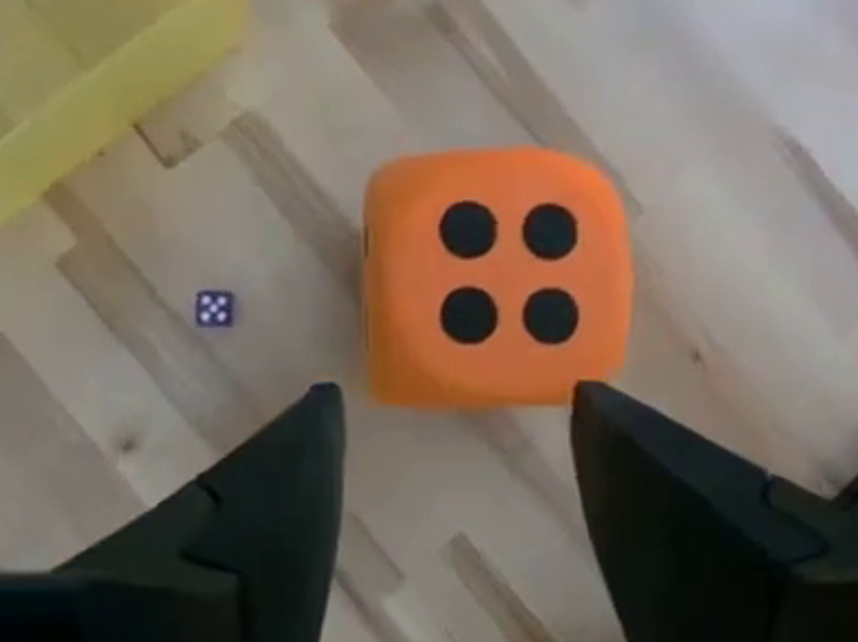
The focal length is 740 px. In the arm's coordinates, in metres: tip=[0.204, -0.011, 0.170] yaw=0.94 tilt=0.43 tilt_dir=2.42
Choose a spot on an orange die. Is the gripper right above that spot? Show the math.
Orange die: at (495, 227)
Going straight down, the gripper lands at: (418, 393)
Offset right in the image ~ 0.023 m
Offset up in the image ~ 0.050 m
Image right, in the arm's axes = (cos(yaw), sin(yaw)) = (cos(0.94), sin(0.94)) = (0.590, 0.808)
Image up, in the arm's axes = (-sin(yaw), cos(yaw)) = (-0.808, 0.590)
Move = offset right * image right + offset up * image up = 0.023 * (0.590, 0.808) + 0.050 * (-0.808, 0.590) = (-0.027, 0.048) m
New position = tip + move = (0.204, -0.011) + (-0.027, 0.048) = (0.177, 0.037) m
Distance to move = sqrt((-0.027)**2 + 0.048**2) = 0.055 m
Lined up (within 0.02 m)? 0.055 >= 0.02, so no
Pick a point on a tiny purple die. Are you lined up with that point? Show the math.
Tiny purple die: at (212, 301)
Going straight down, the gripper lands at: (418, 393)
Offset right in the image ~ -0.075 m
Offset up in the image ~ 0.031 m
Image right, in the arm's axes = (cos(yaw), sin(yaw)) = (cos(0.94), sin(0.94)) = (0.590, 0.808)
Image up, in the arm's axes = (-sin(yaw), cos(yaw)) = (-0.808, 0.590)
Move = offset right * image right + offset up * image up = -0.075 * (0.590, 0.808) + 0.031 * (-0.808, 0.590) = (-0.069, -0.042) m
New position = tip + move = (0.204, -0.011) + (-0.069, -0.042) = (0.135, -0.053) m
Distance to move = sqrt((-0.069)**2 + (-0.042)**2) = 0.081 m
Lined up (within 0.02 m)? 0.081 >= 0.02, so no
